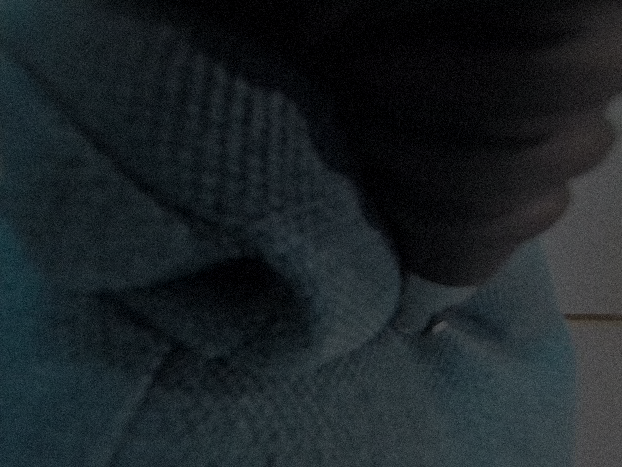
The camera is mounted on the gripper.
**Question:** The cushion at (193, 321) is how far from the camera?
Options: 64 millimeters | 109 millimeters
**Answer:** 64 millimeters

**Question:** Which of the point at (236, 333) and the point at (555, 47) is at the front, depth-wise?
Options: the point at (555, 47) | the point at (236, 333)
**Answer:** the point at (555, 47)

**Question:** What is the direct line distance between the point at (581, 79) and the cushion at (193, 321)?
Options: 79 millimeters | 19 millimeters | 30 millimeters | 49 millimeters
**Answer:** 79 millimeters

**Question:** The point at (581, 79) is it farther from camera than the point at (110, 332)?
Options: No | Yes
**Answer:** No

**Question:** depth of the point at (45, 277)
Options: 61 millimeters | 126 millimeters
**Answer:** 61 millimeters

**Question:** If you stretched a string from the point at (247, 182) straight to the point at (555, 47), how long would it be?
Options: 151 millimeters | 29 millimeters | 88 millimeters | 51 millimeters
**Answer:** 51 millimeters

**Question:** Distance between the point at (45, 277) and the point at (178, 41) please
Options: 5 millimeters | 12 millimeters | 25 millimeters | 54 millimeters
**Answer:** 54 millimeters

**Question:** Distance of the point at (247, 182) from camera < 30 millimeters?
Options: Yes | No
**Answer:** No

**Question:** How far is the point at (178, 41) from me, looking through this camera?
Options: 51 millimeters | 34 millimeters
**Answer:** 51 millimeters

